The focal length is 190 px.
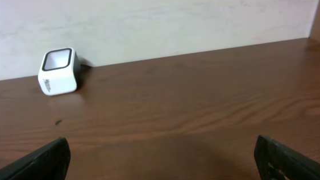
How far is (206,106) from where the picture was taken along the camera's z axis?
376 mm

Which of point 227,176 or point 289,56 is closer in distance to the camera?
point 227,176

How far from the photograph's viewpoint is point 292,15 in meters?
0.569

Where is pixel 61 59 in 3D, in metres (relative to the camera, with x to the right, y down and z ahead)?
(-0.268, -0.084, 0.497)

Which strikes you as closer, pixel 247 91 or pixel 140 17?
pixel 247 91

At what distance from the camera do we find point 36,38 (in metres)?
0.544

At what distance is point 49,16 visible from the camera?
1.688 feet

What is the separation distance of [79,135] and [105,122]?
5.2 cm

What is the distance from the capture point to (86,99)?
1.476 feet

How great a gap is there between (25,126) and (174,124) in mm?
314

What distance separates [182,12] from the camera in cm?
53.8

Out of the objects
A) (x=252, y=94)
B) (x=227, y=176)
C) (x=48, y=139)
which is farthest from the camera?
(x=252, y=94)

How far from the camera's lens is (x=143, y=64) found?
1.900ft

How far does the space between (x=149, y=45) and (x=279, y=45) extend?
41.9 cm

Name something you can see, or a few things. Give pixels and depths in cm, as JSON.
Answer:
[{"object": "plain pale wall", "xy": [176, 13], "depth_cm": 53.9}]

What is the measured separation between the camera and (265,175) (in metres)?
0.088

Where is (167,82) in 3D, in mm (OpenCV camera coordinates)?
(20, -19, 471)

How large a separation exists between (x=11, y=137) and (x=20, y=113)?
8.2 cm
